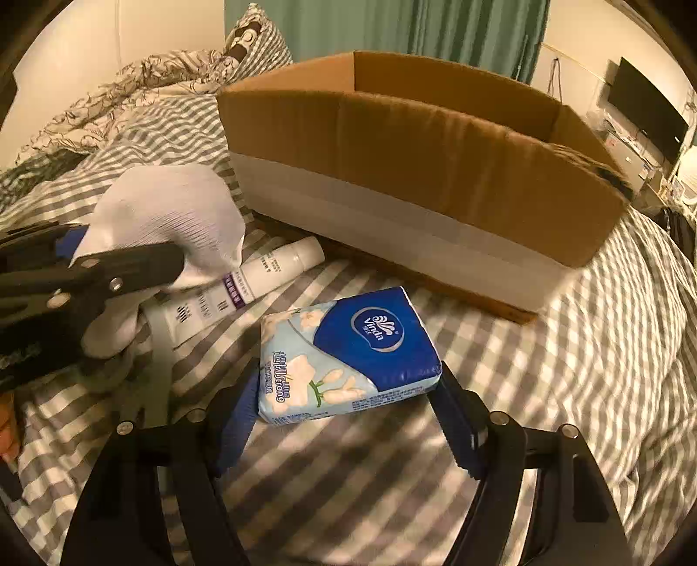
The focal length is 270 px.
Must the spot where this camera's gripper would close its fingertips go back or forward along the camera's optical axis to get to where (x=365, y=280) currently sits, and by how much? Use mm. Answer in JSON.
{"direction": "forward", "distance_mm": 38}

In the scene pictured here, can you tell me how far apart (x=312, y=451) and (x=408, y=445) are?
44 millimetres

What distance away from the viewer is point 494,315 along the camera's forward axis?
144 mm

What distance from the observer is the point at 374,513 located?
88 mm

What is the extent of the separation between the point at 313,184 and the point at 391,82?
185 millimetres

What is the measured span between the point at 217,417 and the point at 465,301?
0.455 ft

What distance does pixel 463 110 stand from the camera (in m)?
0.199

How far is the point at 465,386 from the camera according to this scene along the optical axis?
12.0 cm

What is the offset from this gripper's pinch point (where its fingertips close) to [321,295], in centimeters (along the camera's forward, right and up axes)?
(3.2, -1.7, 3.4)

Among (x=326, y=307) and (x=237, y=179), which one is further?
(x=237, y=179)

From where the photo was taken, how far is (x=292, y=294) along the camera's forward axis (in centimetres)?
16.2

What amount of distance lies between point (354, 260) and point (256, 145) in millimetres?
93

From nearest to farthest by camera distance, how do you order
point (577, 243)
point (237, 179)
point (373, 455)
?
point (577, 243), point (373, 455), point (237, 179)

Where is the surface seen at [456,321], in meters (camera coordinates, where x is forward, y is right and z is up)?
(0.143, 0.061, -0.017)

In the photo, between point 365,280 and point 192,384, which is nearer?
point 192,384

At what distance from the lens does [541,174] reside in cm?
7.1

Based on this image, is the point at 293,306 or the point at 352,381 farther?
the point at 293,306

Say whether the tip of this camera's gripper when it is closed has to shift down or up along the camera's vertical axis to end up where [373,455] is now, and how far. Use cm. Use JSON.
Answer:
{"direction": "down", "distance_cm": 3.7}

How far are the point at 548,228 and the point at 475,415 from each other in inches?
3.07

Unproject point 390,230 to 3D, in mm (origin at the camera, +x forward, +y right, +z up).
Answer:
(129, 20, 30)

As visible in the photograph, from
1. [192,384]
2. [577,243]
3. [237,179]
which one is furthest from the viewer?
[237,179]

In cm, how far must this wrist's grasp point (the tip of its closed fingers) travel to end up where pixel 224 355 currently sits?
7.1

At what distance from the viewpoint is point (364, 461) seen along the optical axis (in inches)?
4.08

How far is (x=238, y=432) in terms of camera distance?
7.5 centimetres

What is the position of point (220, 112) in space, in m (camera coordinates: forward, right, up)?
(0.115, -0.072, 0.102)

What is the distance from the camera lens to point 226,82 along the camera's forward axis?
35.7 cm
